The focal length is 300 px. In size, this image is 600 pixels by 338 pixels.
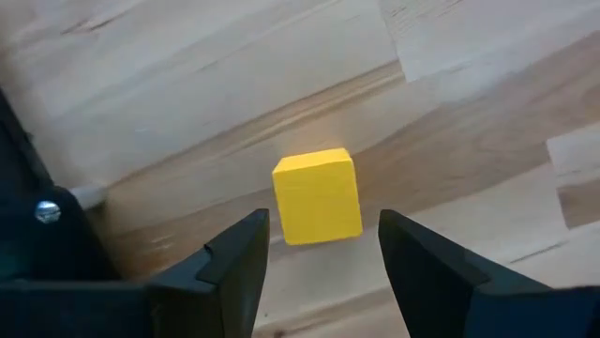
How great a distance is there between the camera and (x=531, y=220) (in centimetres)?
13.7

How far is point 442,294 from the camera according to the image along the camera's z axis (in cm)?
6.9

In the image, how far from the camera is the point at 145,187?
0.474 ft

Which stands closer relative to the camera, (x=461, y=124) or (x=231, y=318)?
(x=231, y=318)

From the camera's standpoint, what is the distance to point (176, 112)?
13.6cm

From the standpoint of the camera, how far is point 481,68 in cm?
12.5

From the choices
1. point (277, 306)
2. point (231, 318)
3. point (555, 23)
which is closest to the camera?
point (231, 318)

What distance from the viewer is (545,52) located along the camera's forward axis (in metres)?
0.122

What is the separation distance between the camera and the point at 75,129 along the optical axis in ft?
0.460

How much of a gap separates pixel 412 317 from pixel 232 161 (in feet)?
0.312

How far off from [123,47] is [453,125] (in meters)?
0.147

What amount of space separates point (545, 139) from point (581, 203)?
0.035 m

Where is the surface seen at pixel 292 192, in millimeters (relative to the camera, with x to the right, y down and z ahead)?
(-3, 7, 108)

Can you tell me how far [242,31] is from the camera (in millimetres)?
127

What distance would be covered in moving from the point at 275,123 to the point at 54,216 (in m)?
0.103

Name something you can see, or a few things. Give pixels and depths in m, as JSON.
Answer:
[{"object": "yellow cube", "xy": [317, 196], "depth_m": 0.108}]

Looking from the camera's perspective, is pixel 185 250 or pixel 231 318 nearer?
pixel 231 318

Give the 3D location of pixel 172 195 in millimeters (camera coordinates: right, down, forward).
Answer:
(-61, 11, 144)
